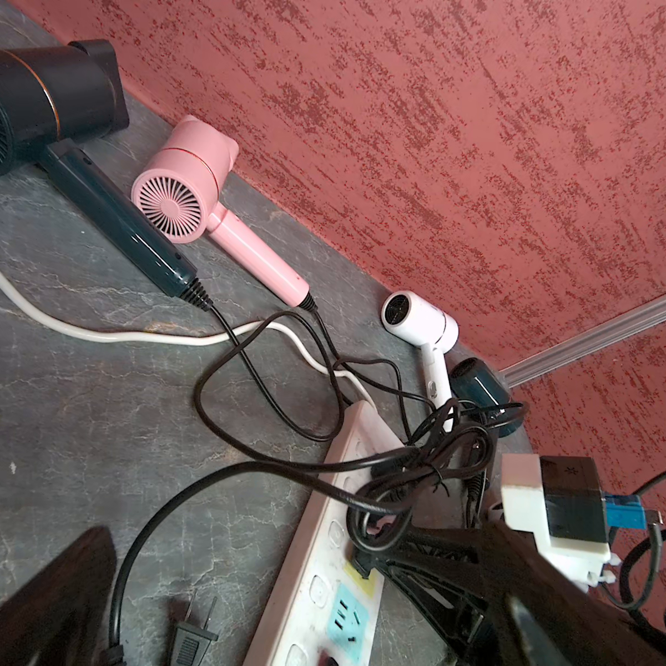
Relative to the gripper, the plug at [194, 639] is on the left.
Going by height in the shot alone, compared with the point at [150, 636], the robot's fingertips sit higher.
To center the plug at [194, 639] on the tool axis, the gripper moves 6 cm left and 15 cm down.
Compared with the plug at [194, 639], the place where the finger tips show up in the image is higher.
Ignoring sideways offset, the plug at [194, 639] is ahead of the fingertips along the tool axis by 5 cm.
